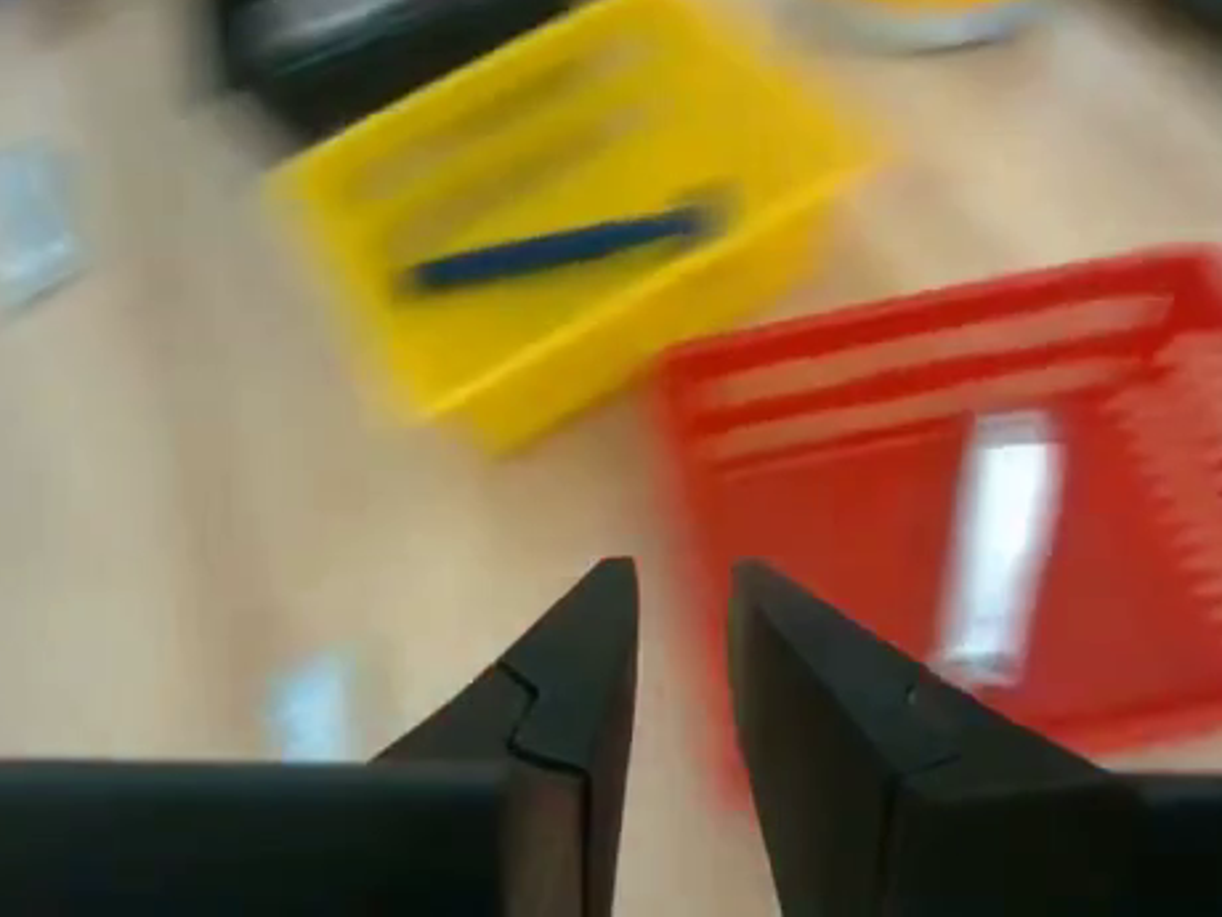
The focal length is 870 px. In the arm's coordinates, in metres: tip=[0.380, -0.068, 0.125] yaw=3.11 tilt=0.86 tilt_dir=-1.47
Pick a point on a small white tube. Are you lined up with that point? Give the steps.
Small white tube: at (1013, 461)
Going straight down, the gripper lands at: (736, 759)
Error right in the picture ≈ 0.083 m
Error up in the picture ≈ 0.077 m
Picture right, in the arm's axes = (cos(yaw), sin(yaw)) = (cos(3.11), sin(3.11)) = (-1.000, 0.032)
Picture up, in the arm's axes = (-sin(yaw), cos(yaw)) = (-0.032, -1.000)
Move = error right × picture right + error up × picture up = 0.083 × (-1.000, 0.032) + 0.077 × (-0.032, -1.000) = (-0.085, -0.074) m
Target = tip + move = (0.380, -0.068) + (-0.085, -0.074) = (0.295, -0.142) m
Distance to move = √((-0.085)² + (-0.074)²) = 0.113 m
Lined up (within 0.02 m)? 0.113 ≥ 0.02, so no
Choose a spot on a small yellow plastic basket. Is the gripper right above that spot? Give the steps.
Small yellow plastic basket: at (630, 110)
Going straight down, the gripper lands at: (736, 759)
Error right in the picture ≈ -0.024 m
Error up in the picture ≈ 0.224 m
Picture right, in the arm's axes = (cos(yaw), sin(yaw)) = (cos(3.11), sin(3.11)) = (-1.000, 0.032)
Picture up, in the arm's axes = (-sin(yaw), cos(yaw)) = (-0.032, -1.000)
Move = error right × picture right + error up × picture up = -0.024 × (-1.000, 0.032) + 0.224 × (-0.032, -1.000) = (0.017, -0.225) m
Target = tip + move = (0.380, -0.068) + (0.017, -0.225) = (0.397, -0.293) m
Distance to move = √(0.017² + (-0.225)²) = 0.226 m
Lined up (within 0.02 m)? 0.226 ≥ 0.02, so no
